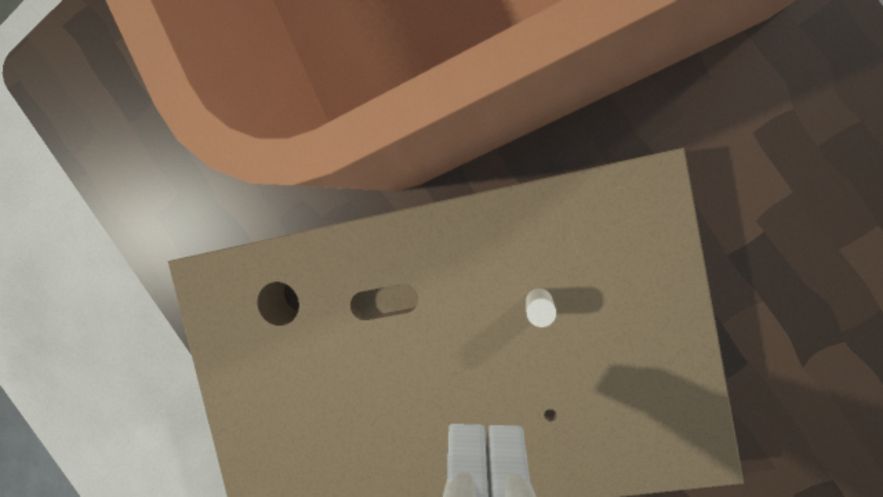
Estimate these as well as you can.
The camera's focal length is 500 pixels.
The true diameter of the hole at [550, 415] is 4 millimetres.
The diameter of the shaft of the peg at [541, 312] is 8 millimetres.
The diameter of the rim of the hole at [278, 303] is 15 millimetres.
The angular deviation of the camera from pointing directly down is 11°.
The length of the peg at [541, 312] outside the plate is 15 millimetres.
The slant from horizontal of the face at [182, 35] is 90°.
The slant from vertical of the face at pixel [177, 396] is 90°.
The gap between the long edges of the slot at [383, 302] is 10 millimetres.
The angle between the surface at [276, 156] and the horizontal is 0°.
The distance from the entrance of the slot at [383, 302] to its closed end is 7 millimetres.
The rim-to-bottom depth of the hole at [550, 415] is 4 millimetres.
